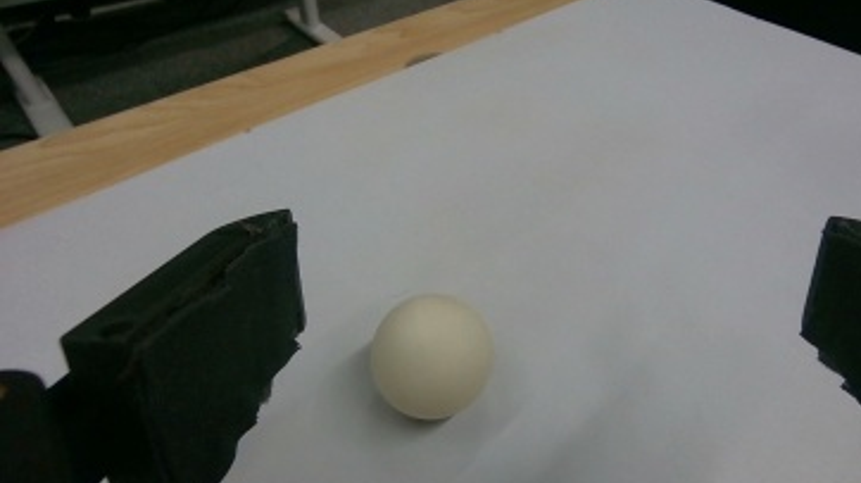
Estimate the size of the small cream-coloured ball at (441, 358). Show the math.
Real span ~ 3.9 cm
Edges: (369, 358), (493, 358)
Apparent span = 493 - 369 = 124 px
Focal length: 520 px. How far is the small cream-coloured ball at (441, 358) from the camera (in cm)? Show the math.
Distance = focal length * real span / apparent span = 520 * 3.9 / 124 = 16.4 cm
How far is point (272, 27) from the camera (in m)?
1.741
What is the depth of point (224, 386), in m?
0.066
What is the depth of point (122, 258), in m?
0.214
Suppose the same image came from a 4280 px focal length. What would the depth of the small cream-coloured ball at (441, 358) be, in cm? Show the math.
Distance = focal length * real span / apparent span = 4280 * 3.9 / 124 = 134.6 cm
